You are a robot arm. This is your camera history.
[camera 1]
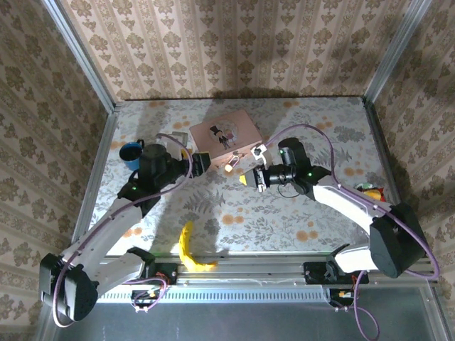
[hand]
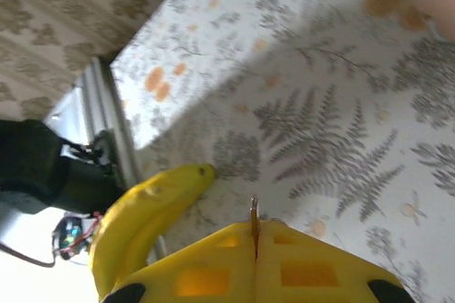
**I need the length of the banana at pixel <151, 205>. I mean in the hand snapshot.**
Roughly 13.1 cm.

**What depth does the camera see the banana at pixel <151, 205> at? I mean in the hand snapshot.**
Roughly 32.5 cm.

